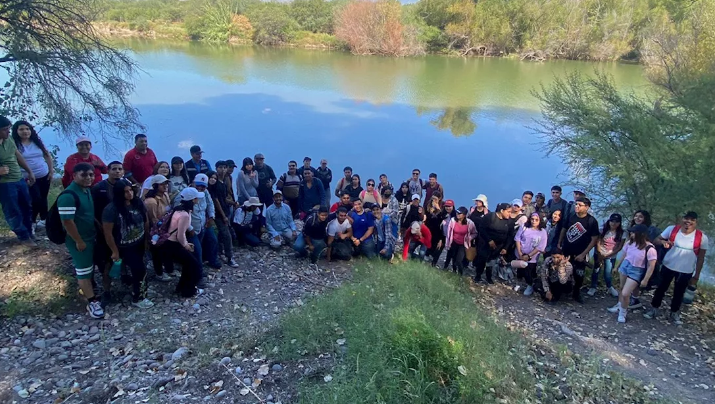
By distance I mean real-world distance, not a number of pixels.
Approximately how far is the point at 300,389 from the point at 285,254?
409 centimetres

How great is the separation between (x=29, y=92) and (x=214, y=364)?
5.65 m

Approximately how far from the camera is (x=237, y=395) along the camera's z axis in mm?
3610

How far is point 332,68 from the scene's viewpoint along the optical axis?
35459 mm

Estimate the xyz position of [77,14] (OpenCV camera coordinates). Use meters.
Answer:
(-4.22, -2.83, 6.72)

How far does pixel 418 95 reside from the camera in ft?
87.6

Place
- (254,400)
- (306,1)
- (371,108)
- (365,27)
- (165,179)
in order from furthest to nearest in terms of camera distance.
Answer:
(306,1)
(365,27)
(371,108)
(165,179)
(254,400)

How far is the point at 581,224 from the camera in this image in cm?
635

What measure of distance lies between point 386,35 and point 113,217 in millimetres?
43624

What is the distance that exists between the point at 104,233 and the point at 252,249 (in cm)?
301

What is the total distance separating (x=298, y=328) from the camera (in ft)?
14.8

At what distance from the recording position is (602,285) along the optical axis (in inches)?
283

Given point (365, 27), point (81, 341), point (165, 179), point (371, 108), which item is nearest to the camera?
point (81, 341)

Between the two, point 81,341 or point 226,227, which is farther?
point 226,227

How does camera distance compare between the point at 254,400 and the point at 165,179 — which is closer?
the point at 254,400

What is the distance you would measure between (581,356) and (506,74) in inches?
1315

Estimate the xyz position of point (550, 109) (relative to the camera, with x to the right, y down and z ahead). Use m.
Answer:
(5.05, -2.42, 11.58)

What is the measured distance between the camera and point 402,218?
8.34 metres

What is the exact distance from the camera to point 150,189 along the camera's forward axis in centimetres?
567

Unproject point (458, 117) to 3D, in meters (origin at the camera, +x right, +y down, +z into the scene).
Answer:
(5.09, -4.25, 22.33)

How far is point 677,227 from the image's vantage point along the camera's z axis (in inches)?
233

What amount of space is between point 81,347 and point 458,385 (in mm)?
3571

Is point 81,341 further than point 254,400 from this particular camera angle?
Yes
